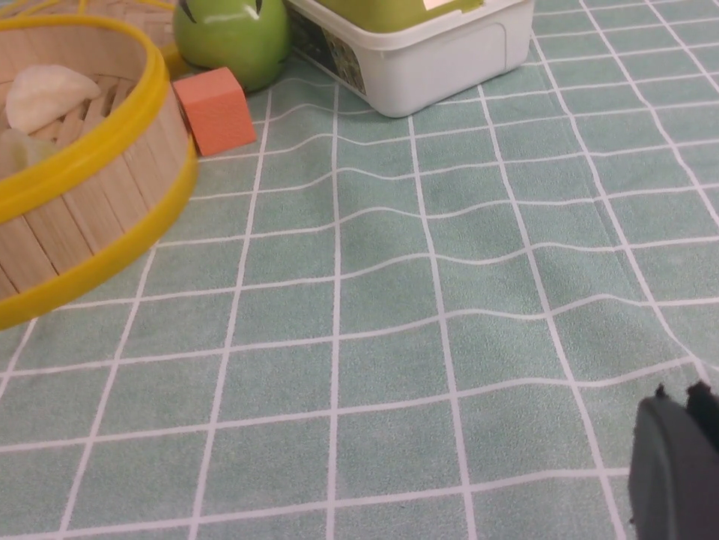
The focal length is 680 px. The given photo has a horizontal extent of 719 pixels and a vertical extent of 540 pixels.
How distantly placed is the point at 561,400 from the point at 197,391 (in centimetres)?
14.9

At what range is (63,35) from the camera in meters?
0.447

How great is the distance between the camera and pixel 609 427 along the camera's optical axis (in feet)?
0.798

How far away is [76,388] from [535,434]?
0.634 ft

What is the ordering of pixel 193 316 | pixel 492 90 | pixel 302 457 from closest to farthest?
pixel 302 457
pixel 193 316
pixel 492 90

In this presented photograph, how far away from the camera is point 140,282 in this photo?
1.137 feet

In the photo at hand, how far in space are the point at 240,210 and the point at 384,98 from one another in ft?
0.379

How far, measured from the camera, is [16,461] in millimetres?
277

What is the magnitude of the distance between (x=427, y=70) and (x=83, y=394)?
25.9 cm

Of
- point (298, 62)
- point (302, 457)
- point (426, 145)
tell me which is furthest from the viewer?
point (298, 62)

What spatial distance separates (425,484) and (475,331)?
74 mm

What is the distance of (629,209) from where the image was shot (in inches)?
13.19

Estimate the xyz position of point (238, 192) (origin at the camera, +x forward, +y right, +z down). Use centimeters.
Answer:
(39.3, -6.8, -4.4)

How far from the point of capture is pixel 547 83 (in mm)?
437

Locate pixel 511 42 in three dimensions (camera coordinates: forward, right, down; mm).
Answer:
(430, 97, -145)

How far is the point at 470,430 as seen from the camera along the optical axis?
0.253m

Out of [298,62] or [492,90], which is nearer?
[492,90]

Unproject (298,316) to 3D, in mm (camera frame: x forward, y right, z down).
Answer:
(312, -28, 21)

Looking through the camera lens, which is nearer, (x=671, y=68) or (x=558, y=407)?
(x=558, y=407)

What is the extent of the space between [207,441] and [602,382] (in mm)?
156

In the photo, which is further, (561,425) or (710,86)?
(710,86)

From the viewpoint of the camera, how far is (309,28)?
45.8 cm

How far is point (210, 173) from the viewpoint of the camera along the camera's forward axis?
0.410m
